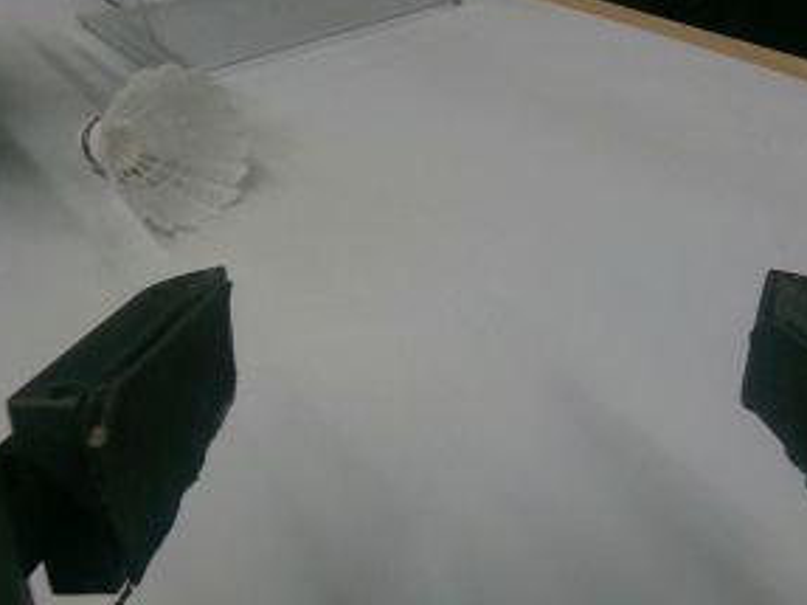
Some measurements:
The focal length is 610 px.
Question: How about the shuttlecock at (170, 142), does it exceed 2.7 cm across? Return a boolean.
Answer: True

Question: Report the depth value at the shuttlecock at (170, 142). No need to be exact.
Answer: 26 cm

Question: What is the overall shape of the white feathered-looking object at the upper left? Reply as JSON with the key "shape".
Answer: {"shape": "cone"}

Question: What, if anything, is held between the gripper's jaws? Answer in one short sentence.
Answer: The gripper is open and isn't holding anything.

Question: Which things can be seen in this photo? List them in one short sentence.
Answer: A white shuttlecock, part of a clear or grey flat-sided object, a white surface with a tan edge, and two dark gripper jaws are in view.

